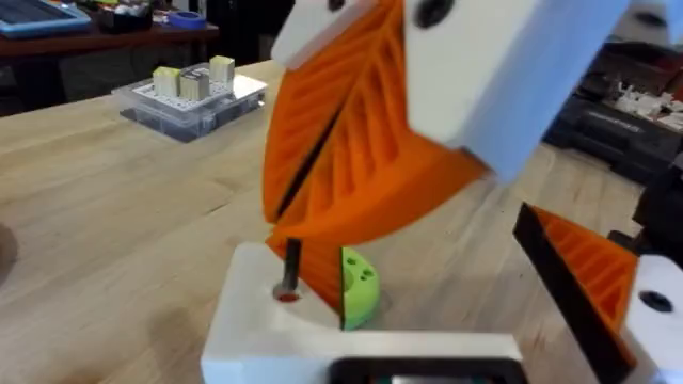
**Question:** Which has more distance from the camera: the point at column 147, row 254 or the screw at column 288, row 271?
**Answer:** point at column 147, row 254

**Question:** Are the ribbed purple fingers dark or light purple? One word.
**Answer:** Orange

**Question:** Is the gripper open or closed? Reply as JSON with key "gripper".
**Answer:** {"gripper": "open"}

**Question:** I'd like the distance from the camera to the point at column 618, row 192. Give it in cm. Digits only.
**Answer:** 63.9

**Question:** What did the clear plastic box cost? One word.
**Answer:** Unknown

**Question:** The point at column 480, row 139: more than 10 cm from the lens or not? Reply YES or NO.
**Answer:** NO

